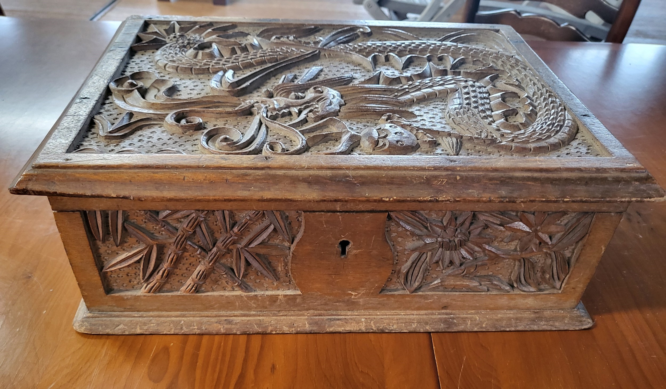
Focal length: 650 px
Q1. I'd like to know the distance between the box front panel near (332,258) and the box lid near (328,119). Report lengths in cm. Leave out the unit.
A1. 8.7

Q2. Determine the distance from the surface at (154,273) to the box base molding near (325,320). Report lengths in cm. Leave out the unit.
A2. 11.1

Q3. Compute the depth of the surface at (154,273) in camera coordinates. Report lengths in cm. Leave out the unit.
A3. 39.5

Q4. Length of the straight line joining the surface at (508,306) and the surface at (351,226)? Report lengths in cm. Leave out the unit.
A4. 12.5

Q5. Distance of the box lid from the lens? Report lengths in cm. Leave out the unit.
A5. 40.6

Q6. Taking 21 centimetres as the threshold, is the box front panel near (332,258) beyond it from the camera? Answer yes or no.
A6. Yes.

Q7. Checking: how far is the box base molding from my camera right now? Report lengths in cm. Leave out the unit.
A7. 41.5

